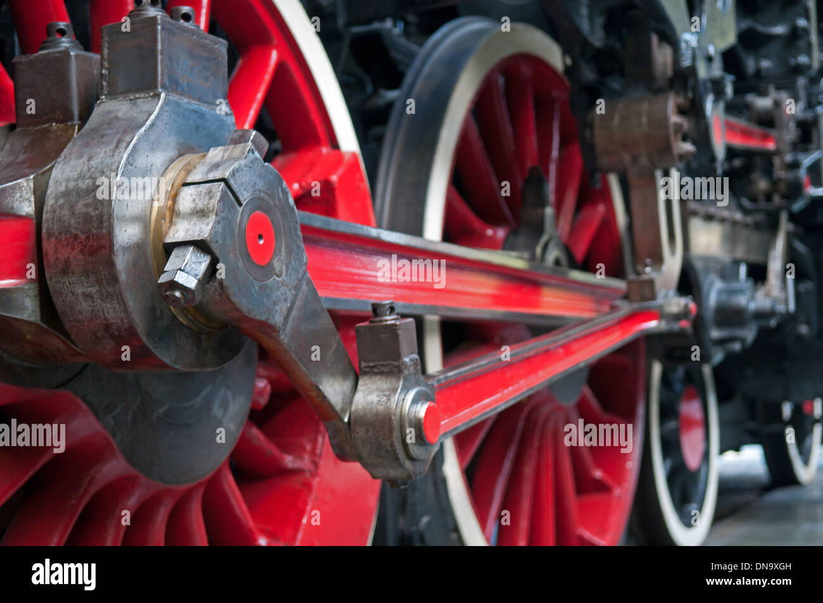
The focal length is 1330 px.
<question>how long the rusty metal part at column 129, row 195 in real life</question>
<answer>0.67 m</answer>
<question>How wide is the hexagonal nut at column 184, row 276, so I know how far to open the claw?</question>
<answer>0.08 m</answer>
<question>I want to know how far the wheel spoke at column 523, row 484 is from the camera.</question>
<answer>4.14 m</answer>
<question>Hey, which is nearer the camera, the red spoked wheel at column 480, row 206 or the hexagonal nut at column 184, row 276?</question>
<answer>the hexagonal nut</answer>
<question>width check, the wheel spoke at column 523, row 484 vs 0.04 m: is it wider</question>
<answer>yes</answer>
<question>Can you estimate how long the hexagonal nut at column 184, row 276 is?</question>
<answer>0.12 m</answer>
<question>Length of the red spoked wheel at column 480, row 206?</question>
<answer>1.67 m</answer>
